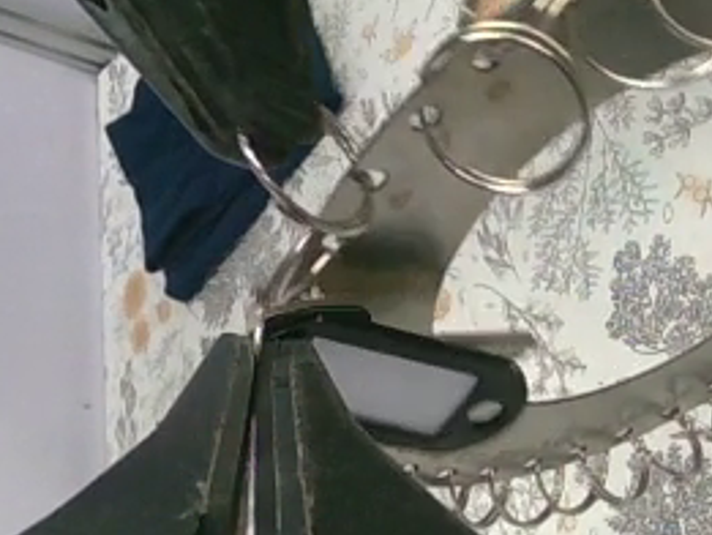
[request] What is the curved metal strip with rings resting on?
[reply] A white surface with a plant pattern
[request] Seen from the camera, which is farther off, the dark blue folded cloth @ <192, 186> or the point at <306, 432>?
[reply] That would be the dark blue folded cloth @ <192, 186>.
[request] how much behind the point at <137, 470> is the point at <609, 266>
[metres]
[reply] Close to 0.420 m.
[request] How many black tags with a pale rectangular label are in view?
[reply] One
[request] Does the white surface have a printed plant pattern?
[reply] Yes
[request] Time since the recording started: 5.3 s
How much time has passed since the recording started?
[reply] 5.3 s
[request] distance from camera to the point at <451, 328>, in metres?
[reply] Looks like 0.586 m.
